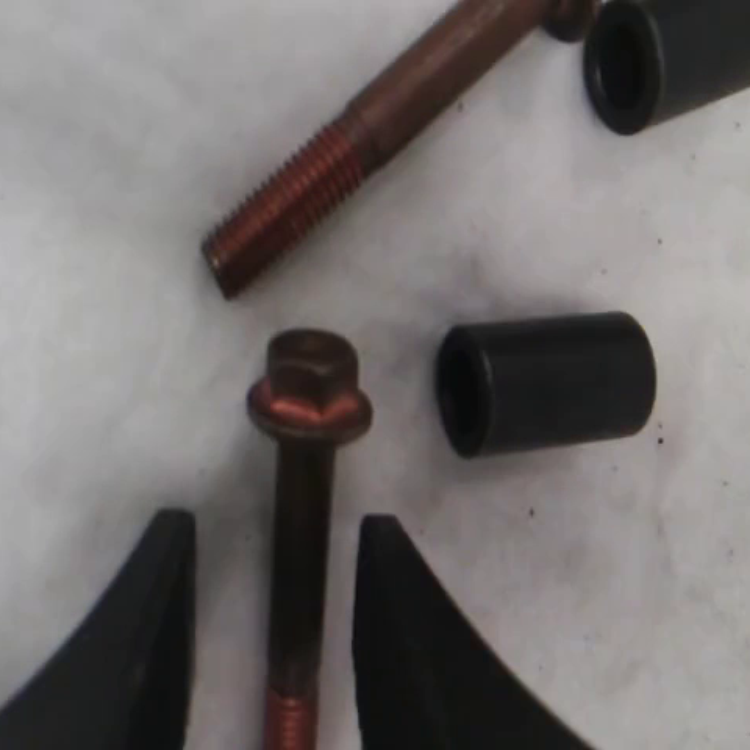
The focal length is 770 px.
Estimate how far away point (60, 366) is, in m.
0.109
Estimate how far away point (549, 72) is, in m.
0.117
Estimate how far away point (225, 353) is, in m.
0.115
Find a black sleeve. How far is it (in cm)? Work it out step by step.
Location: (547, 383)
Opposite edges: (540, 319), (552, 445)
Span in the image = √((552 − 540)² + (445 − 319)²) = 127 px
Real span ≈ 1.9 cm
Depth = focal length × real span / span in the image = 770 × 1.9 / 127 = 11.5 cm
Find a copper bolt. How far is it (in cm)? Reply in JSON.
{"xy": [300, 517], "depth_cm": 10.9}
